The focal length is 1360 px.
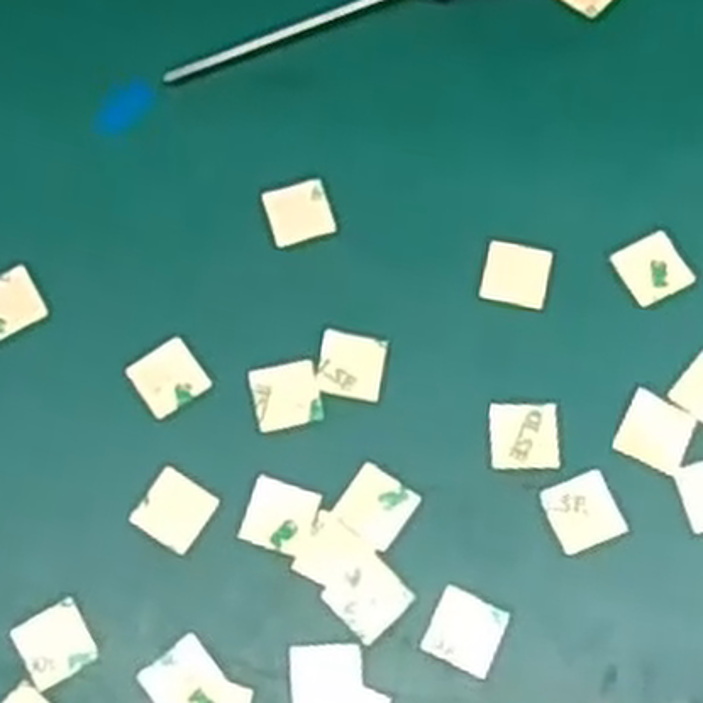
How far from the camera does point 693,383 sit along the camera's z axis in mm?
324

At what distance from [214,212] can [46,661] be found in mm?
114

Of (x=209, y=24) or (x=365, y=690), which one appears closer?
(x=365, y=690)

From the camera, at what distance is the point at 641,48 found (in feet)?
1.168

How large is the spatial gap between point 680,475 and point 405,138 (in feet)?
0.352

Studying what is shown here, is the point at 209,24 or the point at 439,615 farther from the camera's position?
the point at 209,24

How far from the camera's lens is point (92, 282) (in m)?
0.333

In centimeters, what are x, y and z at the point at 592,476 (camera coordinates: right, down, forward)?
(5.5, 2.9, 31.7)

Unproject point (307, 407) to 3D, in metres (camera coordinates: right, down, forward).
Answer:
(-0.010, 0.013, 0.323)

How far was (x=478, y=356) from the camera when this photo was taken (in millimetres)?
327

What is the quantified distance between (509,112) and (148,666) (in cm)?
16.3

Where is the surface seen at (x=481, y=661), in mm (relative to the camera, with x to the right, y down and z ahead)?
(29, 68, 303)

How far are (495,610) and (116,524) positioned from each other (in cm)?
8.8

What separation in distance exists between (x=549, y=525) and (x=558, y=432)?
22 millimetres

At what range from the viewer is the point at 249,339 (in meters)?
0.327

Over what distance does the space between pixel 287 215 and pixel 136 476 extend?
75mm

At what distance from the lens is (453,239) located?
337 millimetres

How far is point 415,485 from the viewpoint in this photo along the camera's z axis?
12.45 inches

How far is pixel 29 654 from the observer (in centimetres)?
30.3

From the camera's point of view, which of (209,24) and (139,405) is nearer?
(139,405)

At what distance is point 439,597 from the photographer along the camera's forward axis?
307mm
